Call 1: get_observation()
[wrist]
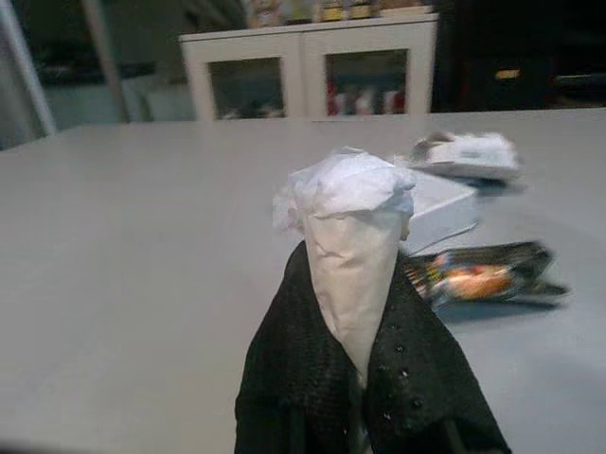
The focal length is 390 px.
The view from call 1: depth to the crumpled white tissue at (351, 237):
0.066 m
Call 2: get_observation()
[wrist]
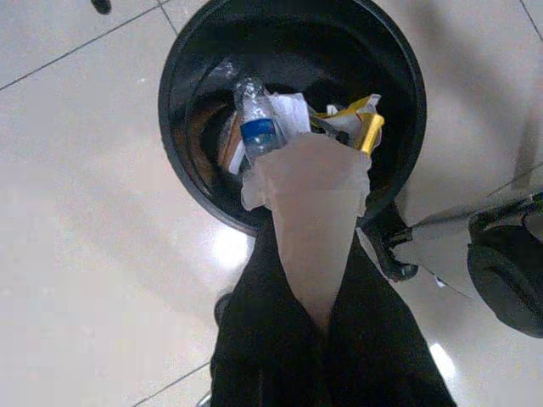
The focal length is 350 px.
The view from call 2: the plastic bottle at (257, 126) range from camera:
0.481 m
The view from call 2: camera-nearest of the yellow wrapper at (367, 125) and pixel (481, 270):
pixel (481, 270)
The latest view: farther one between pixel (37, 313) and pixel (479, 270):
pixel (37, 313)
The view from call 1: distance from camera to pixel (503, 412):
0.175 m
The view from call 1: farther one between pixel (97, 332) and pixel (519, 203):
pixel (519, 203)
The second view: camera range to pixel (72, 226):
0.567 m
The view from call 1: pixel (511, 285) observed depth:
0.225 m
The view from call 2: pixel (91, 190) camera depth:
0.567 m
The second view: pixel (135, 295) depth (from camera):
0.570 m
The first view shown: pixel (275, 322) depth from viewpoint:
0.065 m
